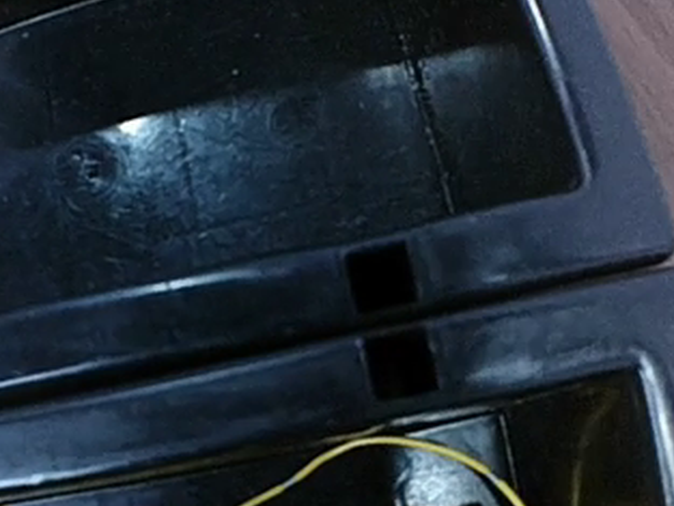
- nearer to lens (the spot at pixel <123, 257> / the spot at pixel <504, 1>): the spot at pixel <504, 1>
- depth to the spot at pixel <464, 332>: 2.9 inches
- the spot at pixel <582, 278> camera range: 3.0 inches
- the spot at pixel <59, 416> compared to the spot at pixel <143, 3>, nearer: the spot at pixel <59, 416>
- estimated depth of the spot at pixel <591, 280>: 3.0 inches
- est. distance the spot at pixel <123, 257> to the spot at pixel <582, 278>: 4.4 inches
